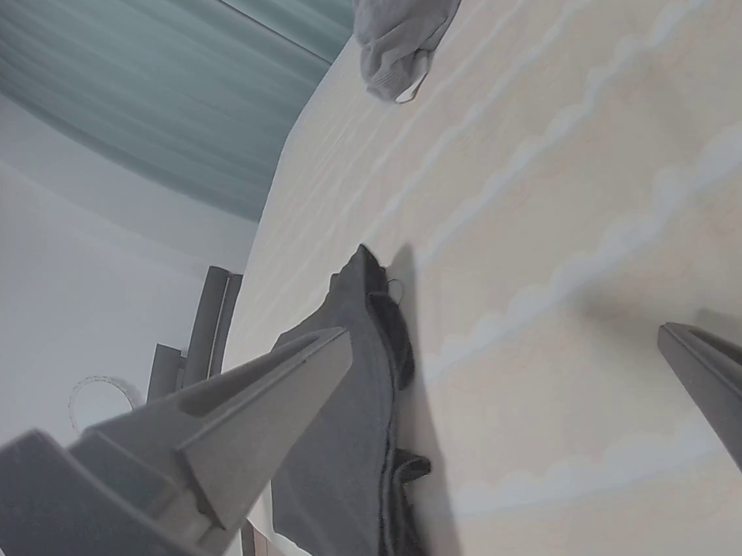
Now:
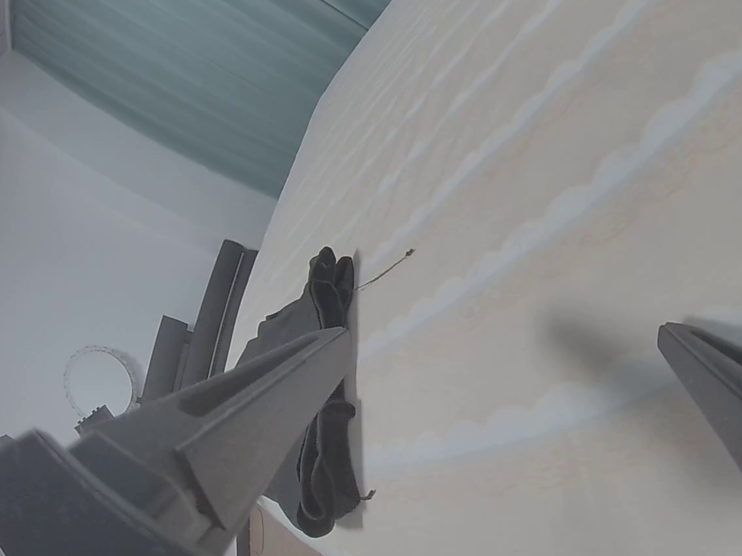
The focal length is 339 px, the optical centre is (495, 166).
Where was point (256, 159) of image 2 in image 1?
[235, 186]
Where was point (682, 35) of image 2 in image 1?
[451, 297]
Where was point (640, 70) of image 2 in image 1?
[426, 313]
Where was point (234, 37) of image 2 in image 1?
[203, 73]
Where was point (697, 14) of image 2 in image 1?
[464, 280]
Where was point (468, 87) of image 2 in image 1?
[357, 239]
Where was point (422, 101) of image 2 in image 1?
[335, 227]
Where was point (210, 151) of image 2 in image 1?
[190, 179]
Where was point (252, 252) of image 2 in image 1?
[237, 276]
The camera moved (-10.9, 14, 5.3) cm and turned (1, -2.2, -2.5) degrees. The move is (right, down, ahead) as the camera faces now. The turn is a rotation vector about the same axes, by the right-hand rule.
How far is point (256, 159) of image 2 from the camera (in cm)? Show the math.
Same point in image 1: (235, 186)
Lens distortion: too large to triangulate
Depth ≈ 205.1 cm
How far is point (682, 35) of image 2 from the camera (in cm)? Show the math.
Same point in image 1: (451, 297)
Lens distortion: too large to triangulate
Depth ≈ 14.0 cm
